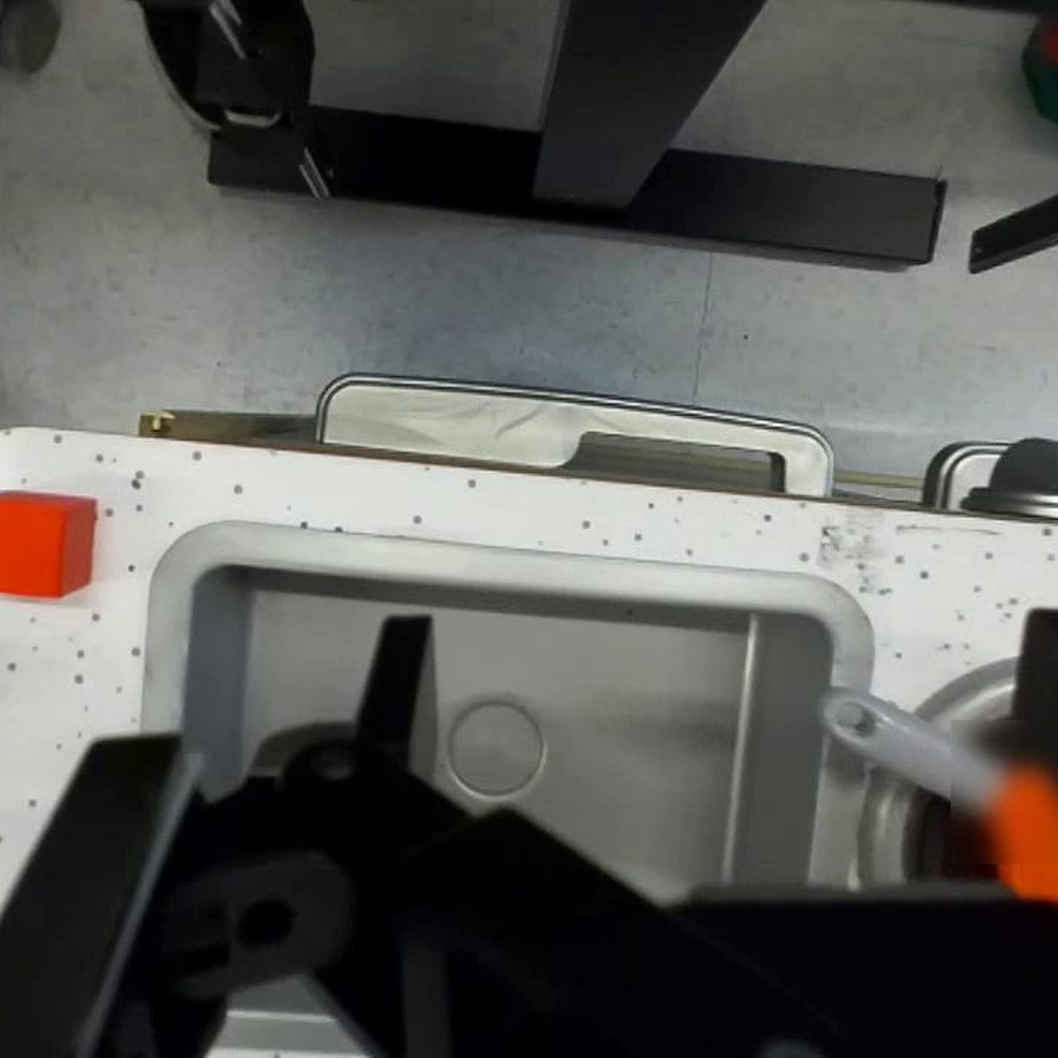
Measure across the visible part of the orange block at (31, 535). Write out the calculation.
True size ≈ 3.3 cm
Edge pixels: (26, 595), (35, 492)
Apparent size = √((35 - 26)² + (595 - 492)²) = 103 px
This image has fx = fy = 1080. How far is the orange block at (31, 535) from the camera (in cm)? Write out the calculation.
Depth = focal length · true size / apparent size = 1080 · 3.3 / 103 = 34.6 cm
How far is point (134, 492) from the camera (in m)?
0.366
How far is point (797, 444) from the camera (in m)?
0.497
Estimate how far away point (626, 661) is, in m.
0.436
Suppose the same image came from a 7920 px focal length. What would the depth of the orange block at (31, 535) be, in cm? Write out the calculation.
Depth = focal length · true size / apparent size = 7920 · 3.3 / 103 = 253.7 cm
